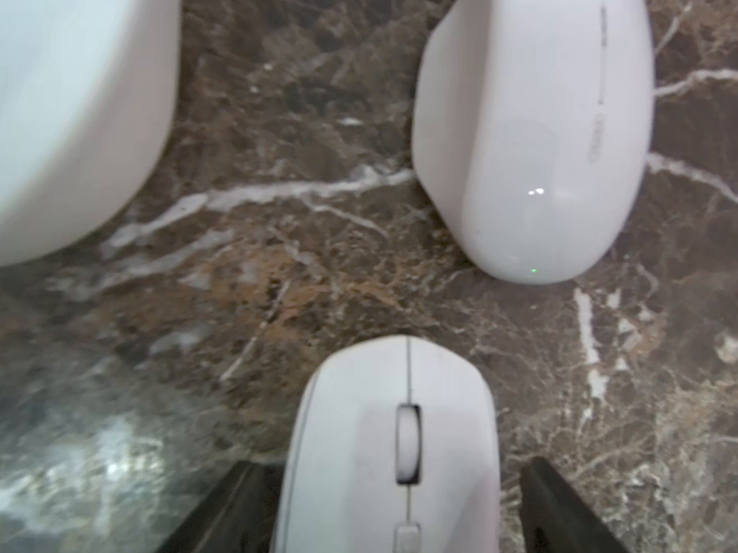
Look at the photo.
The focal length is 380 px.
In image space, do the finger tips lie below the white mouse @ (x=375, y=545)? no
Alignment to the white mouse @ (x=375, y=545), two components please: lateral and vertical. left: 0.1 in / down: 0.2 in
